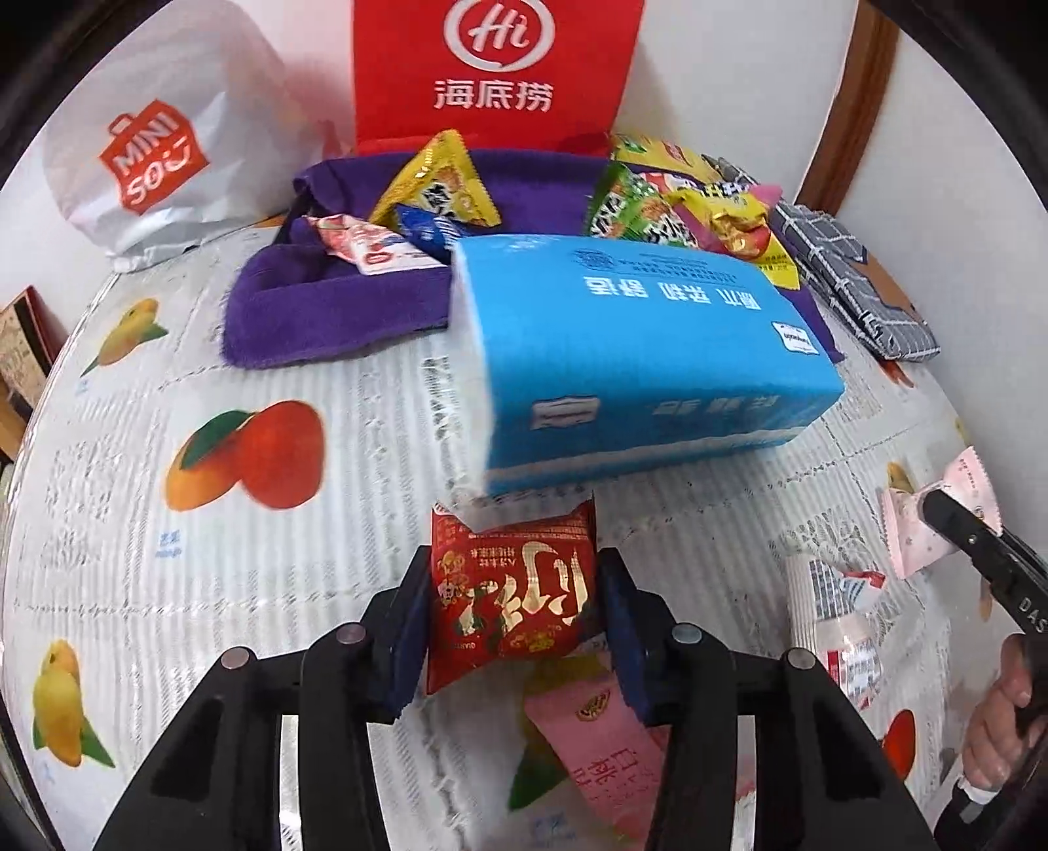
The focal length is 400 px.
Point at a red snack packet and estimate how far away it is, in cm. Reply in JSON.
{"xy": [515, 589], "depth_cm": 9.4}
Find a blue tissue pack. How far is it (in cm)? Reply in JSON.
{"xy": [595, 355], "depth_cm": 10.6}
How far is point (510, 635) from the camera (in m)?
0.090
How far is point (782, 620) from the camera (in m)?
0.126
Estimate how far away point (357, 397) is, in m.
0.160
